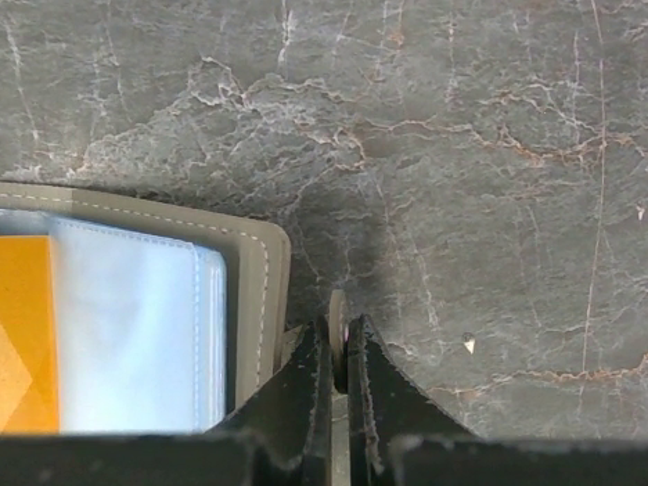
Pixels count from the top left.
Along the camera's viewing axis, the surface at (69, 86) is 14.3 cm out.
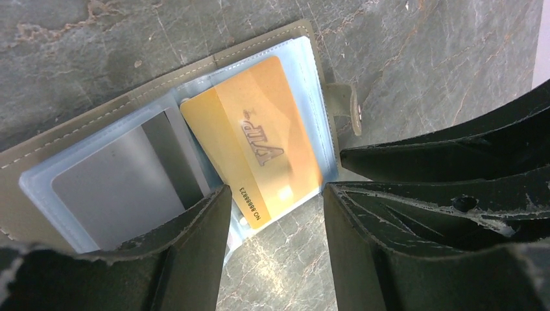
Along the camera's viewing axis, the surface at (429, 195) is 13.4 cm out.
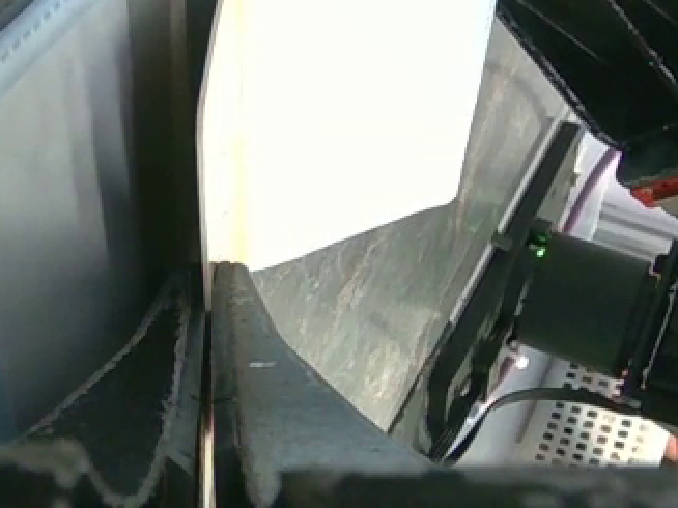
Along the camera's viewing axis, the surface at (341, 30) is 16.0 cm out.
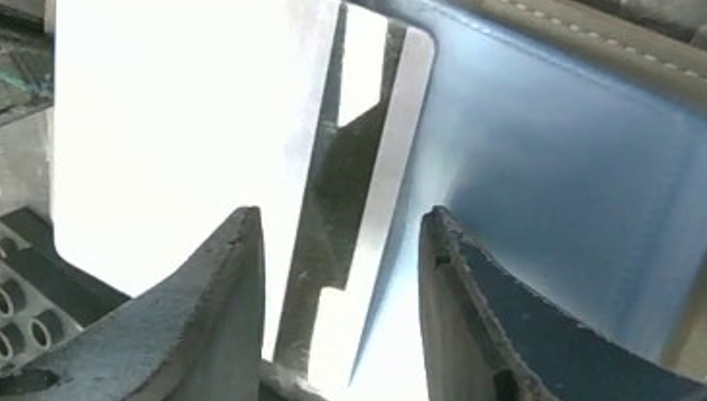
Along the camera's viewing axis, the surface at (51, 256) is 23.4 cm out.
